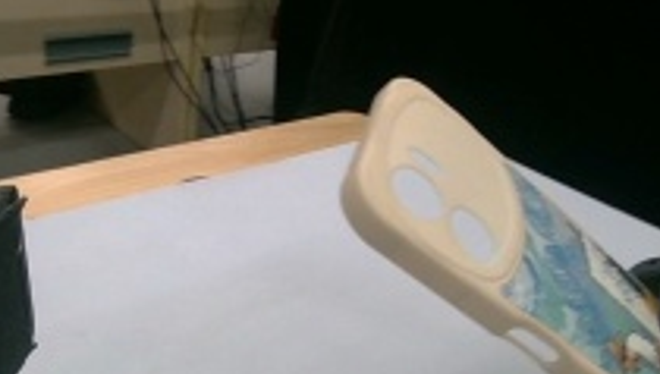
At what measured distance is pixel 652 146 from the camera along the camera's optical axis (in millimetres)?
1268

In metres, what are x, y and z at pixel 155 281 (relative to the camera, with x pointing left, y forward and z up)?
(0.100, 0.386, -0.054)

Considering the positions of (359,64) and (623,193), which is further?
(359,64)

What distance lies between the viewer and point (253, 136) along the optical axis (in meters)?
0.639

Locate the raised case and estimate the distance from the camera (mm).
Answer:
[504,265], 207 mm

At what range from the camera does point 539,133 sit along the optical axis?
144.9 cm

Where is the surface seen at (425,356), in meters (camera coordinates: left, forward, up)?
(-0.050, 0.368, -0.089)

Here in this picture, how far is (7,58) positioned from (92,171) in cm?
104.5

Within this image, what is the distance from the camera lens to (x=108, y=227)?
0.425 meters

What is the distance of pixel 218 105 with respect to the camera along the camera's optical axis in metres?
1.874

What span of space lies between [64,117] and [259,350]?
187.8 centimetres

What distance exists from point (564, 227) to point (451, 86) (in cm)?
140.1

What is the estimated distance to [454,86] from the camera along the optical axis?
63.33 inches

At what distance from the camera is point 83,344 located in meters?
0.330

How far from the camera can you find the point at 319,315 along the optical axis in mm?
382

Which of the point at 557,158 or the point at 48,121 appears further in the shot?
the point at 48,121

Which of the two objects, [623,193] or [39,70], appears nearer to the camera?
[623,193]

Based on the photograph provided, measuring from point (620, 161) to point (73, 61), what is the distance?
1.172 m
